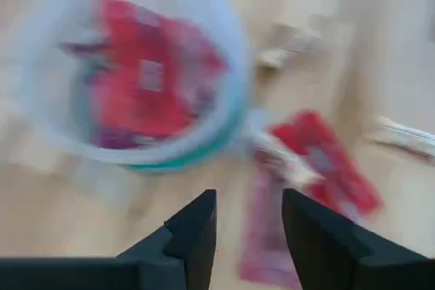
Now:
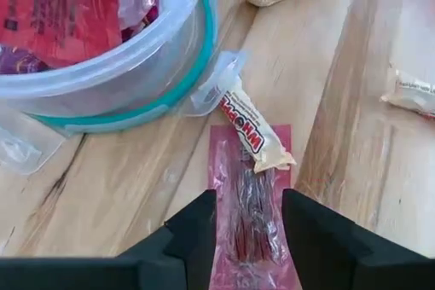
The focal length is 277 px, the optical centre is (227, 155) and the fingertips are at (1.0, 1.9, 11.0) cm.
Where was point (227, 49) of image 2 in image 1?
[255, 107]
